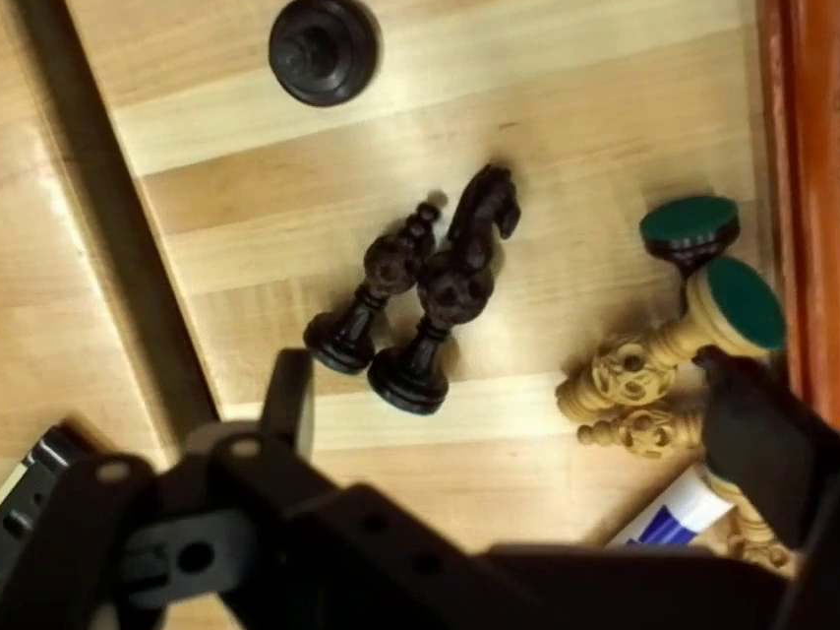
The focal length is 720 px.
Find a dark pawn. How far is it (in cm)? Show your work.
Position in the image: (334, 337)
Opposite edges: (323, 363), (439, 215)
Apparent size = √((439 - 323)² + (363 - 215)²) = 188 px
Actual size ≈ 6.8 cm
Distance from the camera = focal length · actual size / apparent size = 720 · 6.8 / 188 = 26.0 cm
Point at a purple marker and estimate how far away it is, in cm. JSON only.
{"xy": [689, 507], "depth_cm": 25.5}
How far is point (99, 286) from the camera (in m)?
0.32
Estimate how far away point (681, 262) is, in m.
0.22
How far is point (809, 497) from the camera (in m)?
0.12
